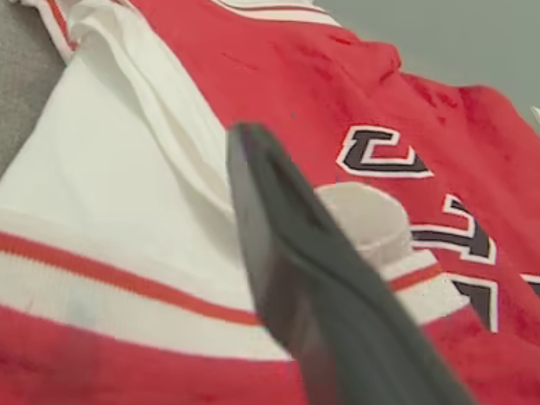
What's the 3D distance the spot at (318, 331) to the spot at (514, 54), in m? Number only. 0.820
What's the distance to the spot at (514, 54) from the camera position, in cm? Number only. 83.9
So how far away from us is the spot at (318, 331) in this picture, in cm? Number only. 8.3
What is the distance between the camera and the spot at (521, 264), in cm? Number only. 28.4
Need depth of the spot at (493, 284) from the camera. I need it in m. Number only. 0.257
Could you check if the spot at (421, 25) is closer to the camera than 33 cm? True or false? false
